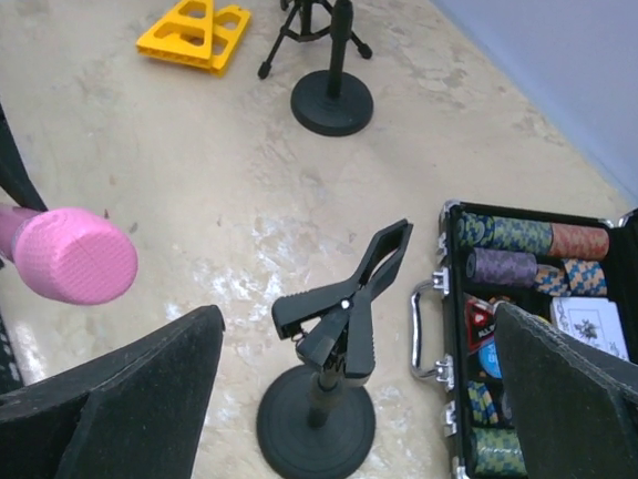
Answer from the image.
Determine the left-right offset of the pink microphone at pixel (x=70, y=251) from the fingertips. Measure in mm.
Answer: 120 millimeters left.
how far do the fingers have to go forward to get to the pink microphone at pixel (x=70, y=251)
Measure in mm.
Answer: Roughly 56 millimeters.
